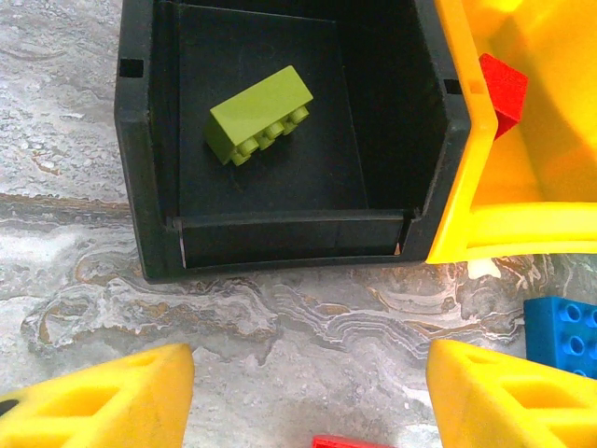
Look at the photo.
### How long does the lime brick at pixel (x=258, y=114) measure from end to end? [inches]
Approximately 2.2 in.

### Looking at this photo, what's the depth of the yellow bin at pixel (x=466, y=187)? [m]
0.146 m.

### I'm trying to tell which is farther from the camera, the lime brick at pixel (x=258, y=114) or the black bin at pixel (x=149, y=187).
The lime brick is further.

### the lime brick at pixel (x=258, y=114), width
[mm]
Best guess: 26 mm.

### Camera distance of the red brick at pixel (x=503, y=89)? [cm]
That's 20.8 cm.

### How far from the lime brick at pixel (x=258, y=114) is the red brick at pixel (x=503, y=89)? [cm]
I'd say 14.4 cm.

